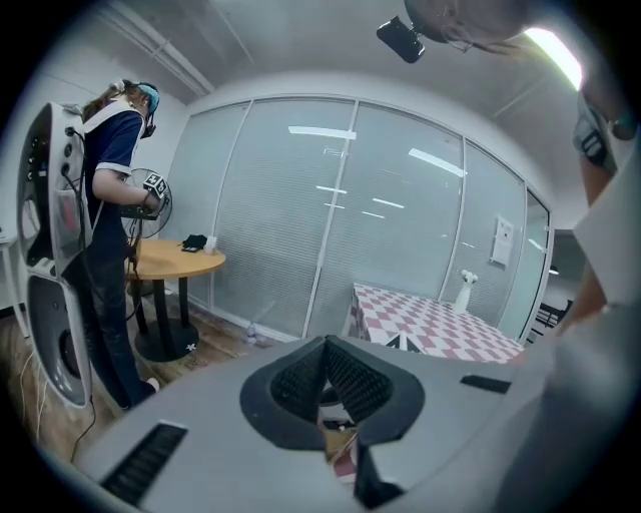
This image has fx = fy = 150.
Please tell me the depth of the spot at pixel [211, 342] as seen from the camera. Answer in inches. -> 40.2 in
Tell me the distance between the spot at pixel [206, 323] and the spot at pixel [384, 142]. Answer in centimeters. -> 231.7 cm
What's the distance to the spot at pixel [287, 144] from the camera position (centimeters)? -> 112.6 cm
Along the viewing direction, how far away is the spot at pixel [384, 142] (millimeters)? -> 1032 mm
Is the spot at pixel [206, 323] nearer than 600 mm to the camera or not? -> no
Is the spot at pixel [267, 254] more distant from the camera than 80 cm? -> yes
